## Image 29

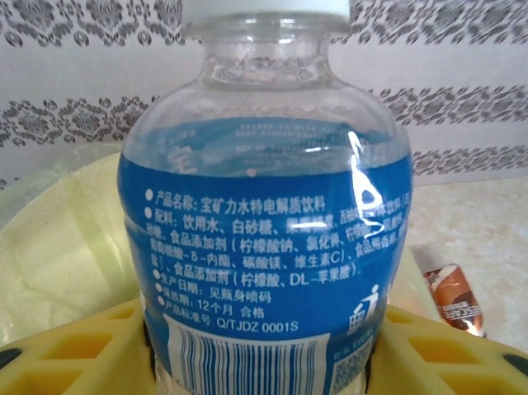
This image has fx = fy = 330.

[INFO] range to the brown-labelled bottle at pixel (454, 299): 46.7 centimetres
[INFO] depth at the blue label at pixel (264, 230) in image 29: 4.5 centimetres
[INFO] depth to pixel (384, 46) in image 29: 37.6 centimetres
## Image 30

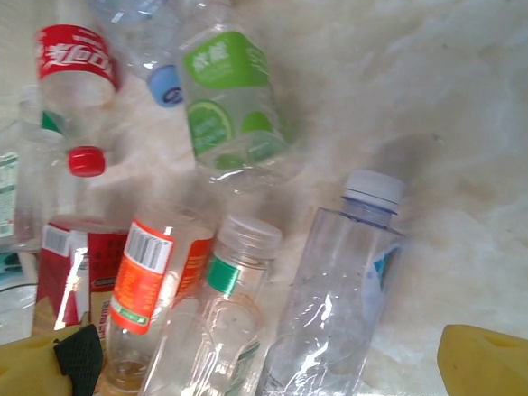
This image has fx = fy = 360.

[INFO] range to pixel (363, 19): 24.7 centimetres
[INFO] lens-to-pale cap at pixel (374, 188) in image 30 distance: 19.3 centimetres
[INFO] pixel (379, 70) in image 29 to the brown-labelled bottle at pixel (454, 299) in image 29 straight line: 34.2 centimetres
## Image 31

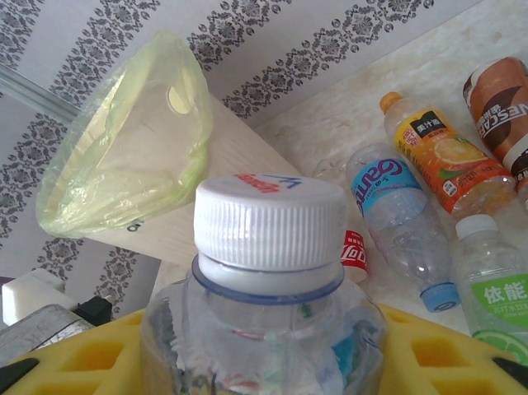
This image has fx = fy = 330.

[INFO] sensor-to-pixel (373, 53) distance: 54.1 centimetres
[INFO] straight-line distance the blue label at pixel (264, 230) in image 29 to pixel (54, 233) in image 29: 25.4 centimetres
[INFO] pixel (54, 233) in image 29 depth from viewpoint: 24.5 centimetres
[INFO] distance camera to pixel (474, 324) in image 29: 45.3 centimetres
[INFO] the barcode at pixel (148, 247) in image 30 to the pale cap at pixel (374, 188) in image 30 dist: 14.8 centimetres
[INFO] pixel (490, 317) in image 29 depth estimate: 51.3 centimetres
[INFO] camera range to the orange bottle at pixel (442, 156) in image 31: 32.1 centimetres
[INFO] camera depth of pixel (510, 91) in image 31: 30.3 centimetres
